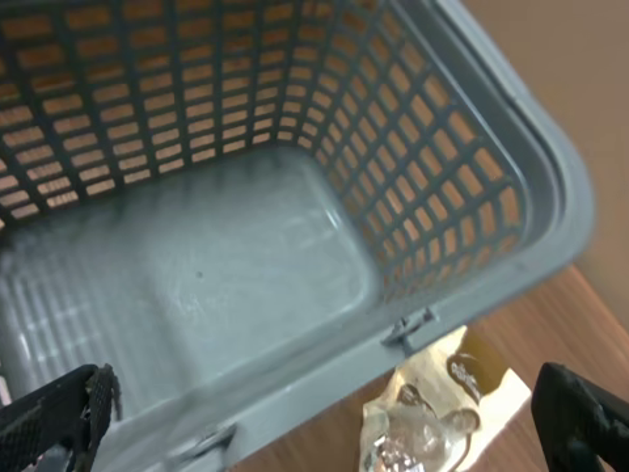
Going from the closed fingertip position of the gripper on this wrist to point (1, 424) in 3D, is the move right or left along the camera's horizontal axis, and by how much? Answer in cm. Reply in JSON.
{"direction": "left", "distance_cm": 5.1}

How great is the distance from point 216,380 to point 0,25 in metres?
0.320

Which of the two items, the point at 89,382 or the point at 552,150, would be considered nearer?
the point at 89,382

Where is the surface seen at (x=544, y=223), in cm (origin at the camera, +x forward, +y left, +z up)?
(25.1, -13.8, 0.7)

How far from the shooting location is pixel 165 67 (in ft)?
1.135

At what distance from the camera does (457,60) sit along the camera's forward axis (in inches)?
11.87

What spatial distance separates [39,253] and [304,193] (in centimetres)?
27.7

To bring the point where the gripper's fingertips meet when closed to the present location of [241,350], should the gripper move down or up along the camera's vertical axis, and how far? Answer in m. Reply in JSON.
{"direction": "down", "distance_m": 0.080}

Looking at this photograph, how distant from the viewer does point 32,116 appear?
32.4cm

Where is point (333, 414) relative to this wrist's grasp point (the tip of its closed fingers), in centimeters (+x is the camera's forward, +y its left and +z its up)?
(34.3, -1.9, -15.1)

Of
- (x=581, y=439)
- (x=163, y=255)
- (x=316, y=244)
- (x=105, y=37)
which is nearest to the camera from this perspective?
(x=581, y=439)

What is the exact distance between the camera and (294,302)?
1.479ft

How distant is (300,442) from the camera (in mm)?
421

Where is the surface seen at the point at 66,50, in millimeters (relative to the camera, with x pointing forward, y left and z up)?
(293, 171, 128)

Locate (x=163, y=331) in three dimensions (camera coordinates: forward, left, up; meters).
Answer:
(0.413, 0.146, -0.092)

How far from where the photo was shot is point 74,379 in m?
0.085

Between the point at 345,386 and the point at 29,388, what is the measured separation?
1.073ft

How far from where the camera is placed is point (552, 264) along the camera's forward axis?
0.741ft

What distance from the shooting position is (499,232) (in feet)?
0.965

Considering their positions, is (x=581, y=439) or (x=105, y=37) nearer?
(x=581, y=439)

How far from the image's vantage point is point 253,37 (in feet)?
1.194

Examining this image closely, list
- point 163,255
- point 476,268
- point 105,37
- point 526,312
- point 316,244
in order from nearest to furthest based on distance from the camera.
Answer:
1. point 476,268
2. point 105,37
3. point 163,255
4. point 316,244
5. point 526,312

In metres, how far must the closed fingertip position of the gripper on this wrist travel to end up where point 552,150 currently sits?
0.240

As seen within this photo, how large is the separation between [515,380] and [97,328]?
443 millimetres

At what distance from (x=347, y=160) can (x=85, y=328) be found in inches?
12.07

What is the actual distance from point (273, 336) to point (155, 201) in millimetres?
190
